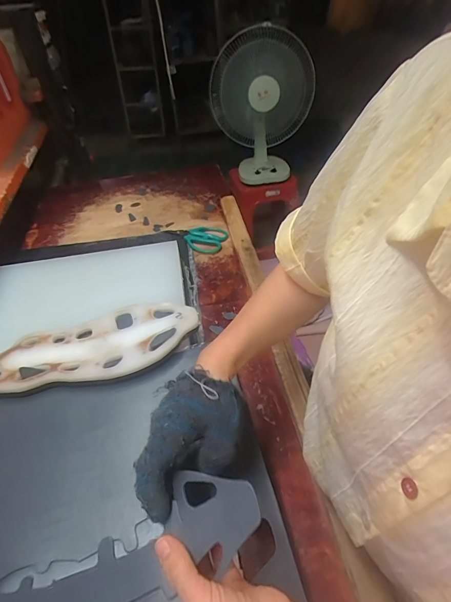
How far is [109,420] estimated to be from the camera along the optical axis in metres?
0.418

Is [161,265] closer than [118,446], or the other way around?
[118,446]

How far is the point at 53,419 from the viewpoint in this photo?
1.377ft

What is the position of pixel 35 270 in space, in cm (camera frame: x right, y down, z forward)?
(-36.2, -5.8, 66.2)

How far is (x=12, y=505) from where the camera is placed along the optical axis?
0.361 metres

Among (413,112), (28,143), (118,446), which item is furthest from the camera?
(28,143)

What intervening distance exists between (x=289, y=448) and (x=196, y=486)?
188 millimetres

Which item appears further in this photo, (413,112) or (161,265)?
(161,265)

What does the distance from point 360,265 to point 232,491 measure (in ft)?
0.653

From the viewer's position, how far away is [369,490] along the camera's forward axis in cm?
24.1

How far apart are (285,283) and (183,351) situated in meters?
0.185

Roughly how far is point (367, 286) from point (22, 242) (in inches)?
31.72

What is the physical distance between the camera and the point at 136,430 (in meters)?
0.409

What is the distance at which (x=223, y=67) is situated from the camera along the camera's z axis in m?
1.251

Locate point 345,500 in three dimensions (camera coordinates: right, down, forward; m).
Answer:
(0.100, 0.166, 0.289)

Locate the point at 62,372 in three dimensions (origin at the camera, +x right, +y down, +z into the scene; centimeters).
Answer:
(-20.9, 9.2, 44.7)

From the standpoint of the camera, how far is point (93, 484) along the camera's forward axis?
1.218ft

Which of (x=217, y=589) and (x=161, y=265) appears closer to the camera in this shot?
(x=217, y=589)

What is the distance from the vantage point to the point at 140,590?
0.848ft

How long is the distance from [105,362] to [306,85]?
1.366 meters

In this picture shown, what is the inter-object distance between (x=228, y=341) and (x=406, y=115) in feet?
0.783

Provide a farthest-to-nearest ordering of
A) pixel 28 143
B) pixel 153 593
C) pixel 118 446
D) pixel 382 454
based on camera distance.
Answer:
pixel 28 143
pixel 118 446
pixel 153 593
pixel 382 454

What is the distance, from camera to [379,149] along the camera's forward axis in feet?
0.702
